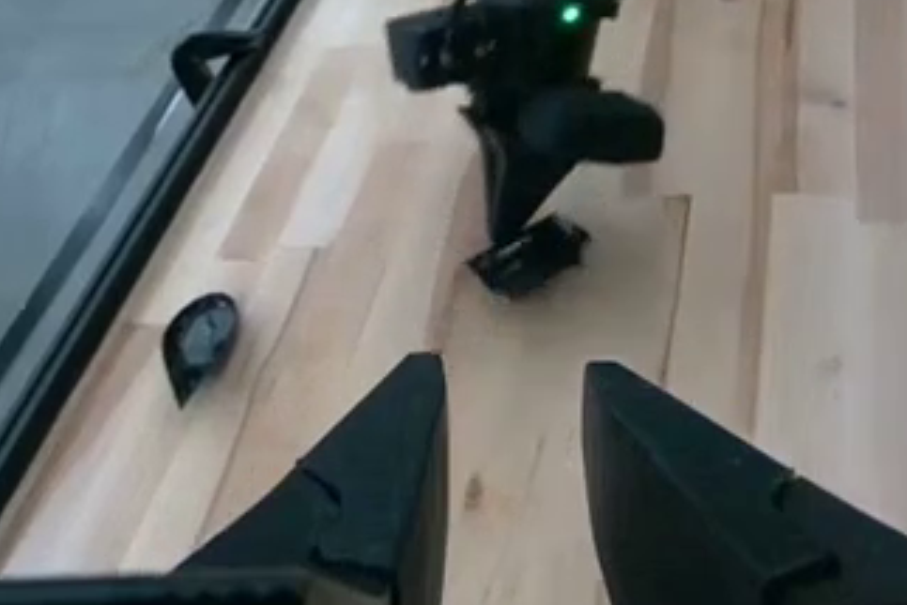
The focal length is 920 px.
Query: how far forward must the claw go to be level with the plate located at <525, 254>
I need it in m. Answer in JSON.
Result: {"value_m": 0.379}
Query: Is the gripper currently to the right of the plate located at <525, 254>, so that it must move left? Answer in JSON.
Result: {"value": false}
